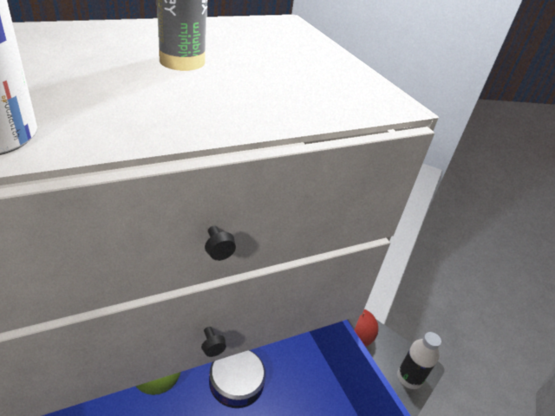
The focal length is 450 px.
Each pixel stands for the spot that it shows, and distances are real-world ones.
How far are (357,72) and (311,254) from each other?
21.9 centimetres

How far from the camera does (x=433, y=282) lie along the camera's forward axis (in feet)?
7.339

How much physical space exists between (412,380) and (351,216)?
556 millimetres

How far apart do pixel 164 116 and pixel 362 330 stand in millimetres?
678

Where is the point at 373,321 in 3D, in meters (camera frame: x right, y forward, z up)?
(0.197, 0.936, -0.235)

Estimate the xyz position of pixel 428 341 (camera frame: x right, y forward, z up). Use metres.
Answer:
(0.277, 0.838, -0.246)

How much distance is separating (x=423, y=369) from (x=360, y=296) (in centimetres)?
36.2

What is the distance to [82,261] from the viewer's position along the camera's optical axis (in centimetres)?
36.4

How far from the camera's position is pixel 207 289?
457mm

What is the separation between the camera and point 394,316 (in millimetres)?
2037

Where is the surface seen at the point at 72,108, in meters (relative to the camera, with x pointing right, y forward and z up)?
(-0.180, 0.385, 0.087)

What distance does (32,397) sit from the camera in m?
0.447

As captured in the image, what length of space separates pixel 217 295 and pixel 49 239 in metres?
0.186

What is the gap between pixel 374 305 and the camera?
1063 mm

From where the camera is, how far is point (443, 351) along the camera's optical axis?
1.929 m

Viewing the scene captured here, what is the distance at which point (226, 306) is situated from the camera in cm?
48.9

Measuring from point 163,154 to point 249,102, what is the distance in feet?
0.401

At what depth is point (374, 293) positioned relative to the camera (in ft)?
3.583
